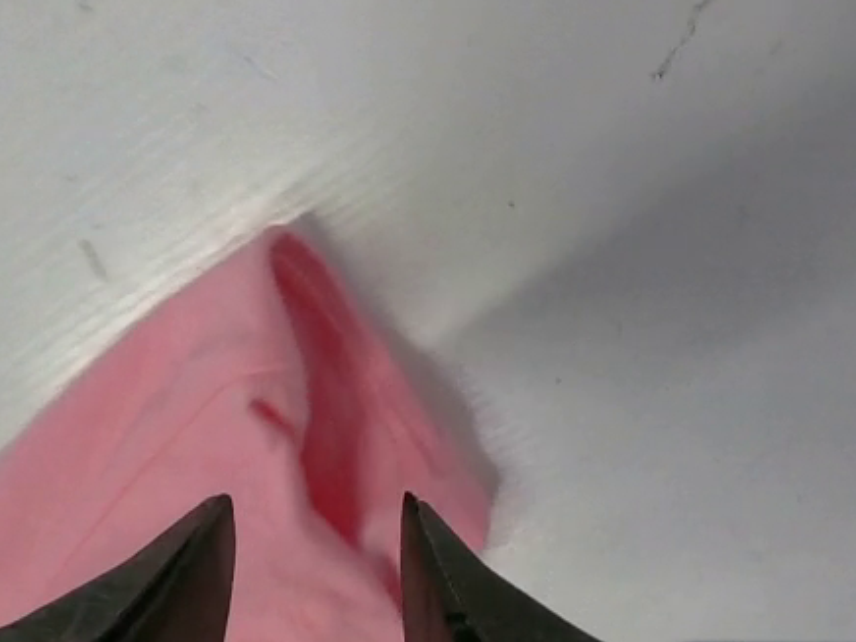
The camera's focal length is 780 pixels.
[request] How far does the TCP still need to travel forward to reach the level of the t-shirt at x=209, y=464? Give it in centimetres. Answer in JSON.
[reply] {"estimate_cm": 4.5}
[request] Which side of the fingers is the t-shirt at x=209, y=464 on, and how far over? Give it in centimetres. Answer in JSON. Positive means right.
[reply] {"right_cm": -3.1}
